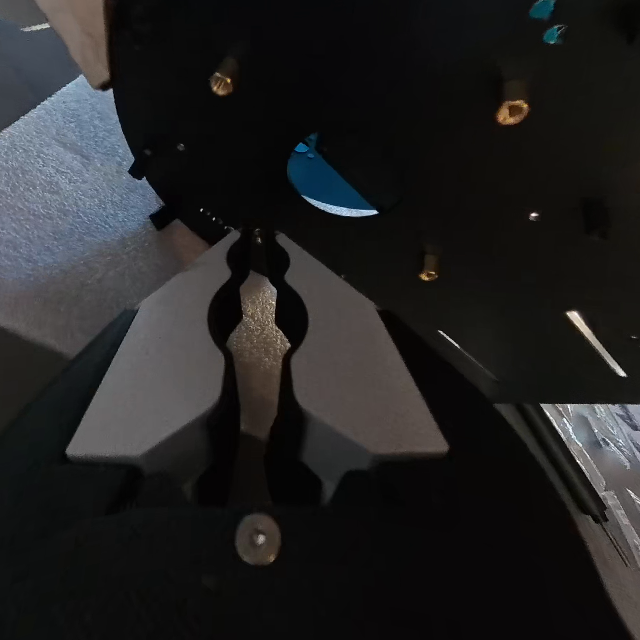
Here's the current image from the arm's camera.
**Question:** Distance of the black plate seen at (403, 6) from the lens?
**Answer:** around 78 millimeters

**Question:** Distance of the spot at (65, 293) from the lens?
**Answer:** around 112 millimeters

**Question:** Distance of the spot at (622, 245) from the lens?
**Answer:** around 132 millimeters

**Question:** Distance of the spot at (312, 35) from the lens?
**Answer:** around 85 millimeters

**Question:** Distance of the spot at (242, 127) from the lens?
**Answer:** around 112 millimeters

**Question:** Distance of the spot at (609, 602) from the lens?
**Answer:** around 59 millimeters

